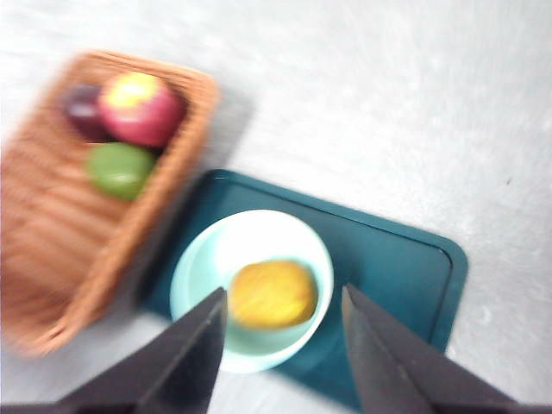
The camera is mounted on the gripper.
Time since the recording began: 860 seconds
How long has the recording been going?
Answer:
The recording has been going for 860 seconds.
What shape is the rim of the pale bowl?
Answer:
Round
Where along the depth axis is the orange-yellow fruit at pixel (272, 294), counting from the camera? I need it in millimeters.
Answer:
The orange-yellow fruit at pixel (272, 294) appears at a camera distance of 298 mm.
camera to the bowl at pixel (208, 276) distance pls
I need it in millimeters.
Answer:
The bowl at pixel (208, 276) is at a depth of 327 mm.
How much is the distance from the orange-yellow fruit at pixel (272, 294) to the bowl at pixel (208, 276)? I need it in millimeters.
Answer:
Measured point to point, the orange-yellow fruit at pixel (272, 294) and the bowl at pixel (208, 276) are 63 mm apart.
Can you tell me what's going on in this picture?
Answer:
Two dark gripper fingers hover over a pale bowl holding a yellow-orange item, set on a tray, with a brown container of fruit-like objects beside it on a light grey surface.
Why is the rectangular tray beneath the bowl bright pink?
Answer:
It isn't pink; that tray is a dark teal colour.
